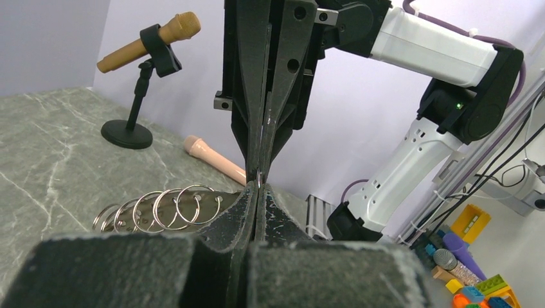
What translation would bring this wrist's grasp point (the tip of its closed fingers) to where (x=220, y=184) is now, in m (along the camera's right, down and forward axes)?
(-0.115, 0.050, 0.504)

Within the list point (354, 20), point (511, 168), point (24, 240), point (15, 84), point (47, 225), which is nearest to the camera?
point (354, 20)

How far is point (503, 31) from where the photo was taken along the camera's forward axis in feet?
1.965

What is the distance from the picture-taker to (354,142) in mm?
747

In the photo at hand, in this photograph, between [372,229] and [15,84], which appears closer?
[372,229]

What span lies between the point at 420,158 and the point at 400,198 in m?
0.073

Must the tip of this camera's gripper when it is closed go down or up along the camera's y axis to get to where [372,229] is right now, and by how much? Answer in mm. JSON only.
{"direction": "down", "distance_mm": 106}

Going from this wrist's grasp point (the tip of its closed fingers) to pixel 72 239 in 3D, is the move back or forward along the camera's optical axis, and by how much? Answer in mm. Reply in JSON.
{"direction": "back", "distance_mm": 116}

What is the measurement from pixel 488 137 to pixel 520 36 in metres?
0.224

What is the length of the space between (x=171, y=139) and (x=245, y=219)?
693mm

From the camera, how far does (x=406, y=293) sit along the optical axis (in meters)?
0.030

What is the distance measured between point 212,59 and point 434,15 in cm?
53.1

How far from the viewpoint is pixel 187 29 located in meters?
0.541

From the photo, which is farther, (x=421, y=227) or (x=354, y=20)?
(x=421, y=227)

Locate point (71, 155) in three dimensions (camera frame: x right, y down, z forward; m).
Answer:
(-0.373, 0.000, 0.512)

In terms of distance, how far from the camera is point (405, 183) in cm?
43.8

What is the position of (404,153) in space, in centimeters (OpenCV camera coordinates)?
(21.0, -0.4, 43.6)

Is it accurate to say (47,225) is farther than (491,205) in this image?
No

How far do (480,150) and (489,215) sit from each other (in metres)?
0.268

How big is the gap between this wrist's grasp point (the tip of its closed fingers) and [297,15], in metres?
0.114

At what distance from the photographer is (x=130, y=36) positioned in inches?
29.05

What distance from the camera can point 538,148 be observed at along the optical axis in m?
0.684

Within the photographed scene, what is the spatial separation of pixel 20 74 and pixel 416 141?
790 mm

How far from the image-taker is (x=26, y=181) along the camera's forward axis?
0.419 metres

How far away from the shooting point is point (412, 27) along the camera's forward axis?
0.306m

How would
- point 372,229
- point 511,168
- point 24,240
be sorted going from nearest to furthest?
point 24,240 → point 372,229 → point 511,168

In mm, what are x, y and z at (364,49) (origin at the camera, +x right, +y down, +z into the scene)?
(100, -115, 299)
